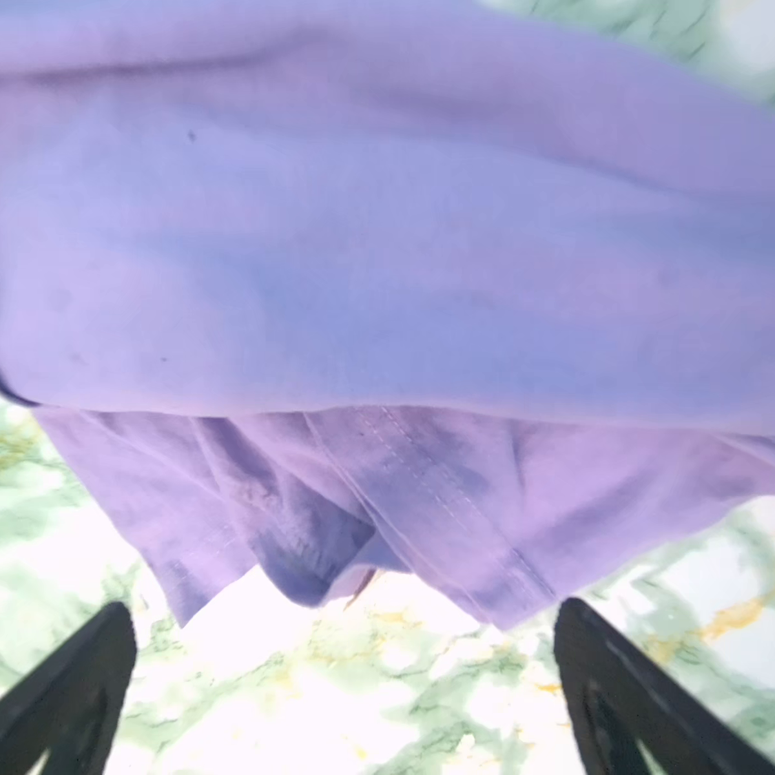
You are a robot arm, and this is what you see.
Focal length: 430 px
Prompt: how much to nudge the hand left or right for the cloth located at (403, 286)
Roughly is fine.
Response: Right by 19 mm

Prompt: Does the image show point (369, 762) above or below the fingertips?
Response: Below

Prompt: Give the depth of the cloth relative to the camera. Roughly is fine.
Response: 115 mm

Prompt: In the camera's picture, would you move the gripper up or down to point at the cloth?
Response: Up

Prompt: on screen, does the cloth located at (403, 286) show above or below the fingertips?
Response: Above

